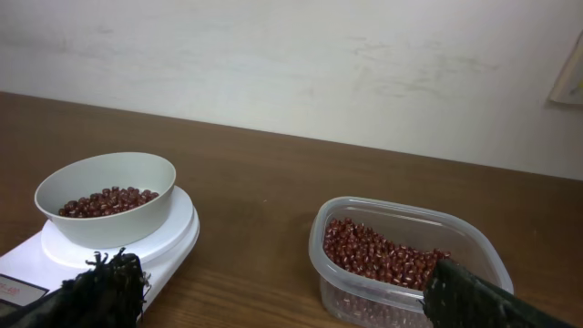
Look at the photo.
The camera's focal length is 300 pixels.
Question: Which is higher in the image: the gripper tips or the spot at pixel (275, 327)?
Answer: the gripper tips

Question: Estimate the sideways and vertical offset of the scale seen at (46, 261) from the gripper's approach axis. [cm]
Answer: left: 22.8 cm, down: 12.5 cm

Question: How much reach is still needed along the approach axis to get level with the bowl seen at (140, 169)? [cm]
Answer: 23.4 cm

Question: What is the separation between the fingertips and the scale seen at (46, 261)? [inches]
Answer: 11.6 in

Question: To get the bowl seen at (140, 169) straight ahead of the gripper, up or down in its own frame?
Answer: down

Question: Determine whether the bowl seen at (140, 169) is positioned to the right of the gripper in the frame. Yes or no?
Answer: no

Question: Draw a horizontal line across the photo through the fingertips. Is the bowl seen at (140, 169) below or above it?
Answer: above

